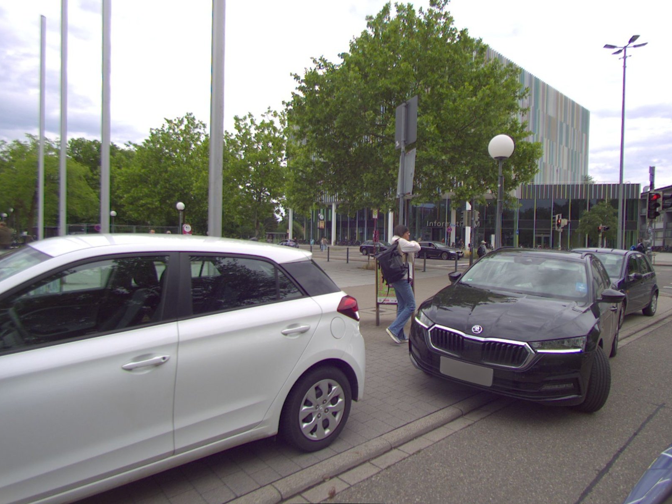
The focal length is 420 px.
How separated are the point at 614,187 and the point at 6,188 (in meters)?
71.4

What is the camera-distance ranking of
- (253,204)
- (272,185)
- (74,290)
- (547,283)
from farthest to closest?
1. (253,204)
2. (272,185)
3. (547,283)
4. (74,290)

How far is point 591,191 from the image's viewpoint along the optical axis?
63.0m

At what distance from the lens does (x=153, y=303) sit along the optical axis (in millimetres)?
3567

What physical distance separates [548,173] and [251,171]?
204 feet

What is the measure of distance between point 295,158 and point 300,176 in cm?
296

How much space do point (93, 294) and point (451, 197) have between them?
44.4 feet

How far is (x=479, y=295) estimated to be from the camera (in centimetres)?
425

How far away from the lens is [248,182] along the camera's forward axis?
93.6ft

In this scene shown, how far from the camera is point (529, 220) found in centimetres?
6562

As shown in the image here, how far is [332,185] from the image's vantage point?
21.1 metres

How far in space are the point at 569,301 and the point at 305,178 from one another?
14488 mm

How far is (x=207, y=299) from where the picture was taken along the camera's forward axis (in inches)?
155

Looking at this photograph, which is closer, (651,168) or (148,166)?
(651,168)

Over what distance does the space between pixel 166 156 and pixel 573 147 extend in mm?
74492

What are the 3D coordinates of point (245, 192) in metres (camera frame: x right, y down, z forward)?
(-6.05, -3.81, 28.01)

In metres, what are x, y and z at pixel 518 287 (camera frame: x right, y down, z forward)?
(2.13, 0.40, 4.85)

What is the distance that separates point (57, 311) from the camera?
125 inches

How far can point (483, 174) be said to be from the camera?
689 inches

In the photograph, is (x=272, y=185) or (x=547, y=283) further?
(x=272, y=185)

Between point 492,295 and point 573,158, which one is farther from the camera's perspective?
point 573,158

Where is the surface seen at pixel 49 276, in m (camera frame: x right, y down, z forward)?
(-1.44, 0.12, 2.11)

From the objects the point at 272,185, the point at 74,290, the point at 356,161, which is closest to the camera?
the point at 74,290
